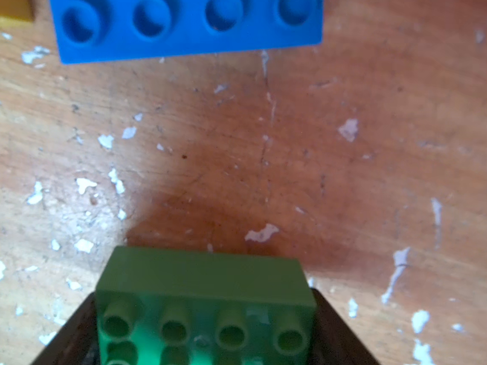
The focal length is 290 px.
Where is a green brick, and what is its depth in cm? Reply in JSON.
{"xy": [194, 313], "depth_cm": 7.9}
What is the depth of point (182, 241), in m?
0.105
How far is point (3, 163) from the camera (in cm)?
9.9
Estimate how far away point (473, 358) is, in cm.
11.6
